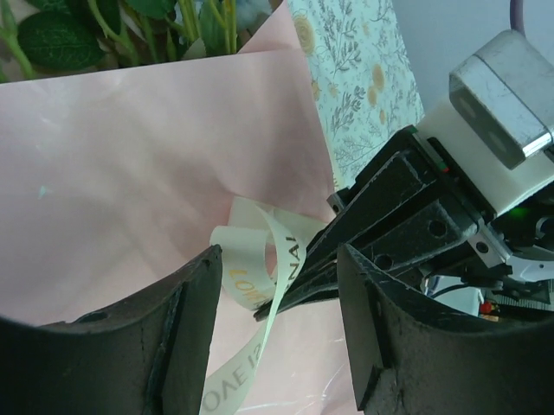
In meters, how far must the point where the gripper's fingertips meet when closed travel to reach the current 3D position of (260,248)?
0.017

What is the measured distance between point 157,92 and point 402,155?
0.117 metres

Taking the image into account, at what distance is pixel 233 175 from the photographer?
0.205 m

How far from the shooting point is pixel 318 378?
26.1 centimetres

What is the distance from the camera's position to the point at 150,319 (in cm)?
7.1

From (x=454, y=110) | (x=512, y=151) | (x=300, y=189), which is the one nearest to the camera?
(x=512, y=151)

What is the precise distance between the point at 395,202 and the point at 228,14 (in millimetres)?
136

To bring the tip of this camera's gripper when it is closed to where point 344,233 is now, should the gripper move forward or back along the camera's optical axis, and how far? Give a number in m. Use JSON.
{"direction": "forward", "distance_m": 0.033}

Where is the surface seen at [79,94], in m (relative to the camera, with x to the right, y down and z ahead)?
(-0.073, -0.041, 0.121)

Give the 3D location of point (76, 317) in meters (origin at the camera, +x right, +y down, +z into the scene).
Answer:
(-0.083, 0.044, 0.135)

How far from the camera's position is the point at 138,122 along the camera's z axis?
0.151 meters

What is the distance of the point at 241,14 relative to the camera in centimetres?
19.4

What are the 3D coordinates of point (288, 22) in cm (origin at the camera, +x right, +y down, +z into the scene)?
(0.4, -12.4, 22.4)

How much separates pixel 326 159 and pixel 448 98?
0.119 meters

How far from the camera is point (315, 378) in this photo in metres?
0.259

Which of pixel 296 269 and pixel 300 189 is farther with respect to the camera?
pixel 300 189

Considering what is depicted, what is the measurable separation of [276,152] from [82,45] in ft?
0.400

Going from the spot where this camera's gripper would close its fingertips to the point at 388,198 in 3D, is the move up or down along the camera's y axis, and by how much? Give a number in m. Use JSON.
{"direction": "up", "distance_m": 0.025}

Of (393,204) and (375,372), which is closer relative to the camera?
(375,372)

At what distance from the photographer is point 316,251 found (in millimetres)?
187

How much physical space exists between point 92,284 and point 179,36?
140 millimetres

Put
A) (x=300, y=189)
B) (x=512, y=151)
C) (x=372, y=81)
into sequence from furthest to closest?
(x=372, y=81) > (x=300, y=189) > (x=512, y=151)

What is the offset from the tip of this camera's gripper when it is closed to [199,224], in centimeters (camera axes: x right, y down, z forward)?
(-4.5, -1.1, 4.2)

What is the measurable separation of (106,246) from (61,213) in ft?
0.083

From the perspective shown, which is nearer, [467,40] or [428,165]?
[428,165]

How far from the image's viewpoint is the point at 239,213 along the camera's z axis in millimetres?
199

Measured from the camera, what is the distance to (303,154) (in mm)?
244
